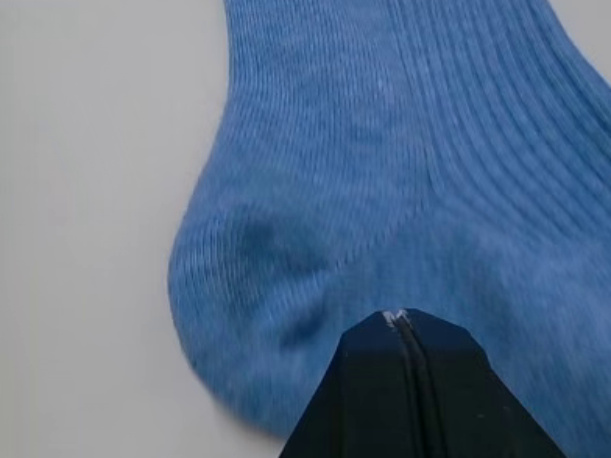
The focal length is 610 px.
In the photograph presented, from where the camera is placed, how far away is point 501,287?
10.2 cm

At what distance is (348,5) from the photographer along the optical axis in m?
0.151

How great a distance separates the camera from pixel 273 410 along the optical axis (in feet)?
0.317

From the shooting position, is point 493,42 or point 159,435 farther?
point 493,42

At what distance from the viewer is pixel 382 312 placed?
101mm

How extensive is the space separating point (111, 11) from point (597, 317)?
0.135 metres

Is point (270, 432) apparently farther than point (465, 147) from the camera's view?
No

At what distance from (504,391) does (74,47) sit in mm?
131

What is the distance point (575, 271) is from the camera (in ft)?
0.345

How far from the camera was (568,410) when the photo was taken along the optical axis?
3.36 inches

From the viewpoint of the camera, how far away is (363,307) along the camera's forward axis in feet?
0.351

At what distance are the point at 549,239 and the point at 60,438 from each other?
0.305 feet

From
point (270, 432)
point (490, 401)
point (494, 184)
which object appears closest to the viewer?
point (490, 401)

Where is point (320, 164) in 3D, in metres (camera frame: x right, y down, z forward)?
(0.003, -0.013, 0.125)

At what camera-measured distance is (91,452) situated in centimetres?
9.9

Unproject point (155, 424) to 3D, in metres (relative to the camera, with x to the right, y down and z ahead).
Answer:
(-0.025, 0.032, 0.100)

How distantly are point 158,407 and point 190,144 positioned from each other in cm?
5.7

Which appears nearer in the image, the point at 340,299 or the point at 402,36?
the point at 340,299

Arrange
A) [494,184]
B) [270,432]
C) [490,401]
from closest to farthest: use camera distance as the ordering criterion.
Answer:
[490,401] < [270,432] < [494,184]

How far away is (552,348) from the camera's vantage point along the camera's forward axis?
9.1 centimetres

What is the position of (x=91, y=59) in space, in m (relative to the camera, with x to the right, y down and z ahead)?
(-0.051, -0.040, 0.151)

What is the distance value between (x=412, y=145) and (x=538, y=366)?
55 millimetres

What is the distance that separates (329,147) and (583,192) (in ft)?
0.170
